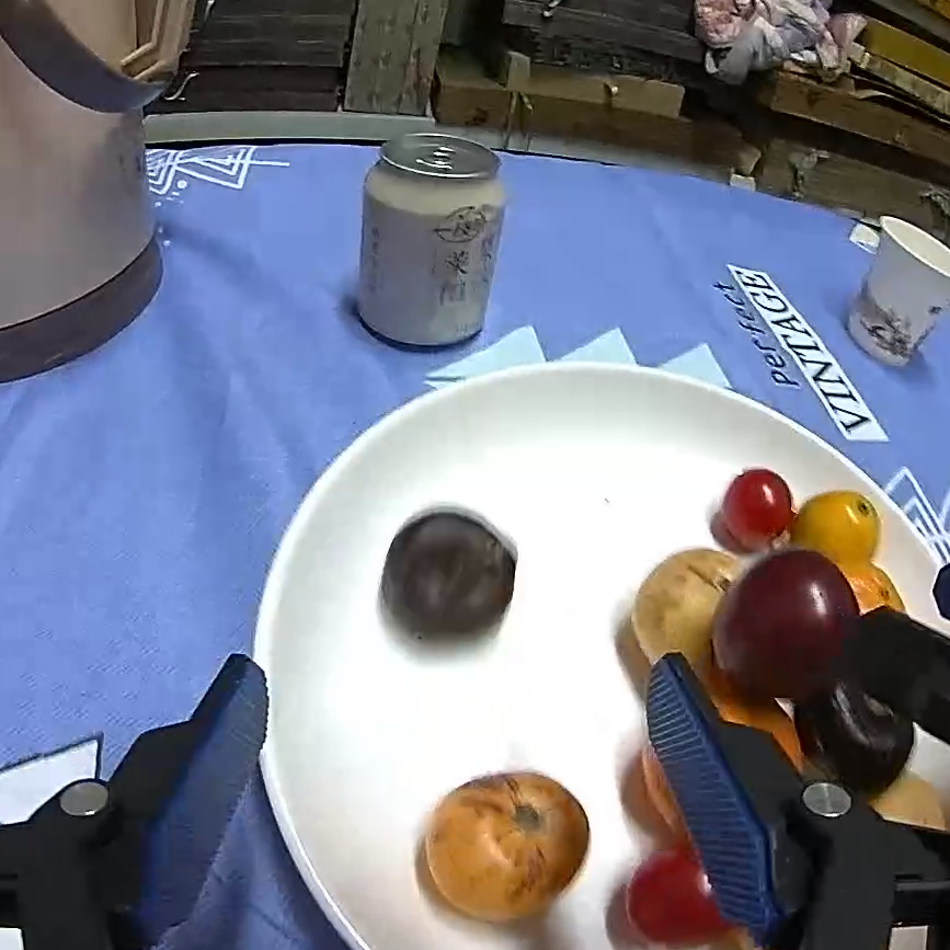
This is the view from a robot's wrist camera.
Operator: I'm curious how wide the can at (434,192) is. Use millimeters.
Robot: 61 millimeters or so.
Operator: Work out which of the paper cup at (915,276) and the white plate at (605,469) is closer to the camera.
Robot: It's the white plate.
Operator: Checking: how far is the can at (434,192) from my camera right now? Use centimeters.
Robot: Roughly 26 centimeters.
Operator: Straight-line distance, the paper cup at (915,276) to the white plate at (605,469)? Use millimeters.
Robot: 271 millimeters
